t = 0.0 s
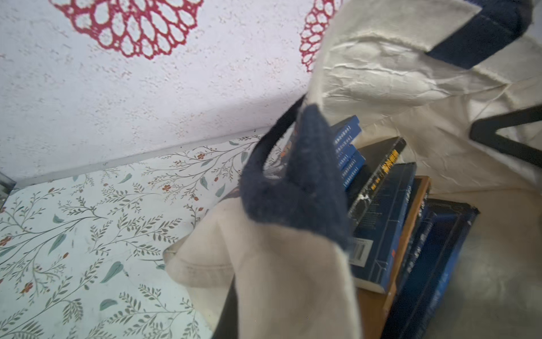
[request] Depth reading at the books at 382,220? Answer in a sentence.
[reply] The books at 382,220 are at a depth of 17.1 centimeters.
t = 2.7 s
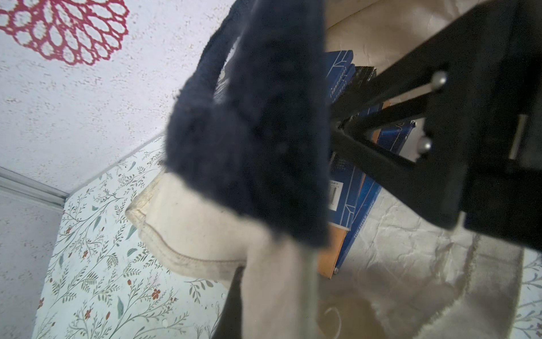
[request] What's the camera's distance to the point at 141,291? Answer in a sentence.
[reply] The camera is separated from the point at 141,291 by 29.6 centimeters.
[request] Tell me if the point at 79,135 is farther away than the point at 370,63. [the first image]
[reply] yes
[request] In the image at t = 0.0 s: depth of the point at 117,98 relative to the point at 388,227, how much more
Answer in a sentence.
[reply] The additional distance from the camera to the point at 117,98, beyond the point at 388,227, is 17.4 centimeters.
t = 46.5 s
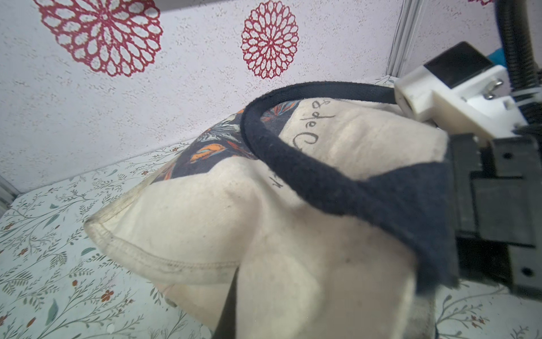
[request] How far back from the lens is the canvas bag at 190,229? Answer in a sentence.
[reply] The canvas bag at 190,229 has a depth from the camera of 11.1 centimeters.
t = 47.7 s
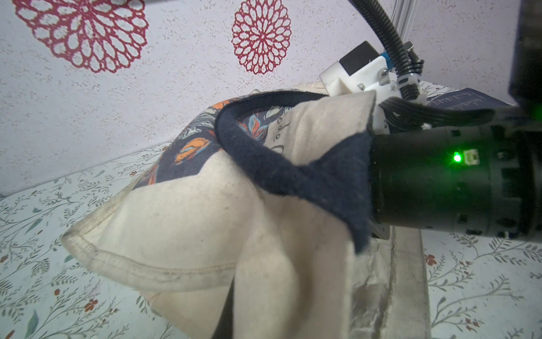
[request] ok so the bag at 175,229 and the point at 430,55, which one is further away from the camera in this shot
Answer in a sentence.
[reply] Of the bag at 175,229 and the point at 430,55, the camera is farther from the point at 430,55.
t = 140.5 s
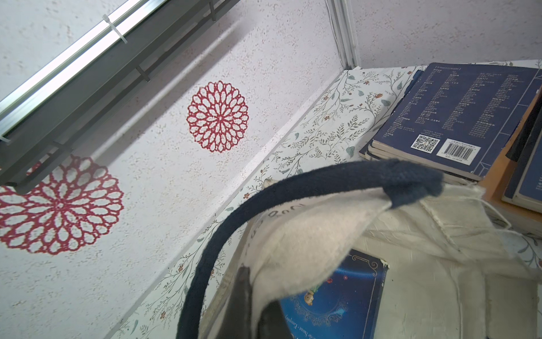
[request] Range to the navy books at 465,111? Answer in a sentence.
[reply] The distance between the camera and the navy books at 465,111 comes out to 29.8 centimeters.
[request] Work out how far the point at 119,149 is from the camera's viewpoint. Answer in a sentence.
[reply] The range from the camera to the point at 119,149 is 38.0 centimeters.
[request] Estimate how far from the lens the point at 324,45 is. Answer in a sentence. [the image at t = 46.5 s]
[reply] The distance between the camera and the point at 324,45 comes out to 56.5 centimeters.
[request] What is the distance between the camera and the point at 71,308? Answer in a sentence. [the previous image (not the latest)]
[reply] The point at 71,308 sits 22.5 centimeters from the camera.
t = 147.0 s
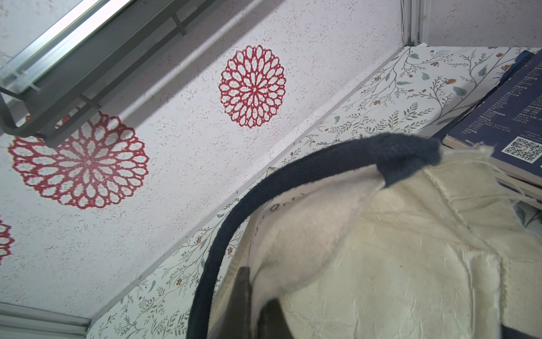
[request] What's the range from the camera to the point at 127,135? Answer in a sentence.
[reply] The photo places the point at 127,135 at a depth of 36.7 centimeters.
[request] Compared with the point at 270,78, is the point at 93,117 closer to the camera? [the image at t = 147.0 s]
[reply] yes
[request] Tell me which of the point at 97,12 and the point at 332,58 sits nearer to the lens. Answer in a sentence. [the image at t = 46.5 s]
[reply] In the depth comparison of the point at 97,12 and the point at 332,58, the closer one is the point at 97,12.
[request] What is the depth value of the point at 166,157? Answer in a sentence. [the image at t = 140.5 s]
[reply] The depth of the point at 166,157 is 43.8 centimeters.
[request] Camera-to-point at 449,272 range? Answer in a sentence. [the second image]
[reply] The distance between the lens and the point at 449,272 is 17.9 centimeters.
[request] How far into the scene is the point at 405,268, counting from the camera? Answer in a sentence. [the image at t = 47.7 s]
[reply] Measured from the camera, the point at 405,268 is 22.6 centimeters away.
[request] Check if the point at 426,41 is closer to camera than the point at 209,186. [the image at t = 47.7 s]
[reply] no
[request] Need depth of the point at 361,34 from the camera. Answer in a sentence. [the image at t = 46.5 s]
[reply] The scene depth at the point at 361,34 is 59.1 centimeters.
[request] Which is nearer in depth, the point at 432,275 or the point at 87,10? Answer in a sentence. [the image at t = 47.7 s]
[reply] From the camera's viewpoint, the closer of the point at 432,275 and the point at 87,10 is the point at 432,275.
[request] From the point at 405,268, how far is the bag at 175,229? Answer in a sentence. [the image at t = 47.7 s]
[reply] From the point at 405,268 to the bag at 175,229 it is 24.8 centimeters.
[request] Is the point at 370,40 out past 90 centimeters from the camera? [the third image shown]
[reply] no
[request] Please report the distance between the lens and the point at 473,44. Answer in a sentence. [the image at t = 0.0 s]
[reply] From the lens, the point at 473,44 is about 12.8 centimeters away.
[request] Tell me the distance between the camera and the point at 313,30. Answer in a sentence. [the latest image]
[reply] Measured from the camera, the point at 313,30 is 43.3 centimeters away.
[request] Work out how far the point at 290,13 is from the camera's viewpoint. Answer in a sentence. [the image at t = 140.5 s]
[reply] The point at 290,13 appears at a camera distance of 48.3 centimeters.
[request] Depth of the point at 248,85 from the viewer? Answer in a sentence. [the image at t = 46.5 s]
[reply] The range from the camera to the point at 248,85 is 54.3 centimeters.
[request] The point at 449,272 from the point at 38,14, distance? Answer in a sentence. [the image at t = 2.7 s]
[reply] The point at 449,272 and the point at 38,14 are 63.2 centimeters apart.
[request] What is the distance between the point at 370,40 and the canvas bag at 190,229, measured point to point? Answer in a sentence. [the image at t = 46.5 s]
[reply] The 3D distance between the point at 370,40 and the canvas bag at 190,229 comes to 73.6 centimeters.
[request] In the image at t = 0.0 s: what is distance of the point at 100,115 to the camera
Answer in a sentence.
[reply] The distance from the camera to the point at 100,115 is 35.1 centimeters.
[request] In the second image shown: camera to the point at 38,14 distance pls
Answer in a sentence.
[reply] The depth of the point at 38,14 is 28.2 centimeters.
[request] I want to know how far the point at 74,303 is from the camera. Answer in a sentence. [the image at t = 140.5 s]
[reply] The scene depth at the point at 74,303 is 42.0 centimeters.
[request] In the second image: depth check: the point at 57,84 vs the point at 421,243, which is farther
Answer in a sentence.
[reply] Of the point at 57,84 and the point at 421,243, the one sitting further away is the point at 57,84.
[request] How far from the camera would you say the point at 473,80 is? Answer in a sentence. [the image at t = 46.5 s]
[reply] The range from the camera to the point at 473,80 is 12.2 centimeters.
